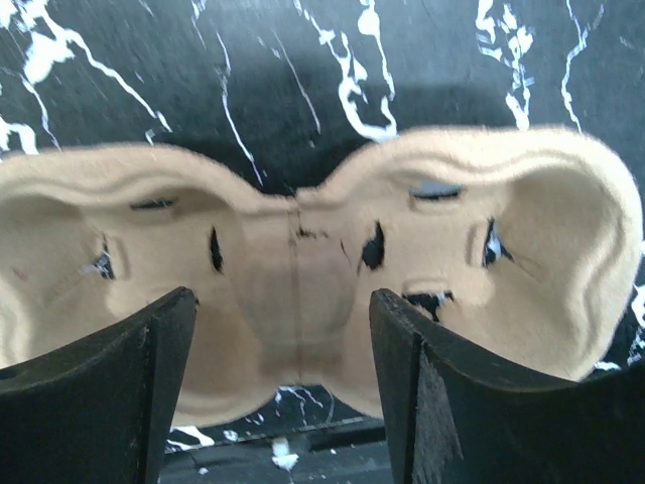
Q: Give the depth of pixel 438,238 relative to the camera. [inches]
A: It's about 7.0 inches away.
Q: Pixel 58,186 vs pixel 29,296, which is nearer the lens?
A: Pixel 58,186 sits closer.
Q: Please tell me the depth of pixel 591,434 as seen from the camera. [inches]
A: It's roughly 1.8 inches from the lens.
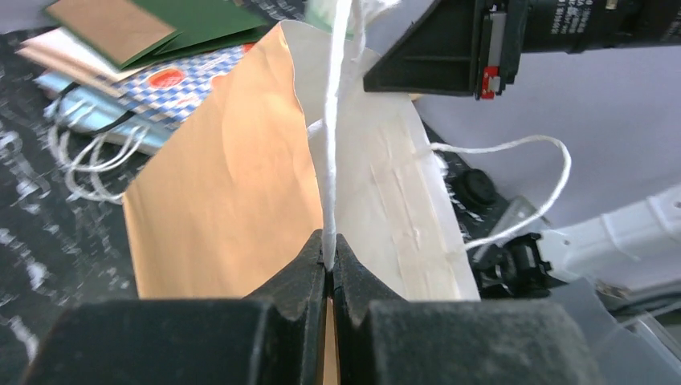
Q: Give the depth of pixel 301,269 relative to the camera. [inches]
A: It's about 3.9 inches away.
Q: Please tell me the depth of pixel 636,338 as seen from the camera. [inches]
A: It's roughly 27.8 inches from the lens.
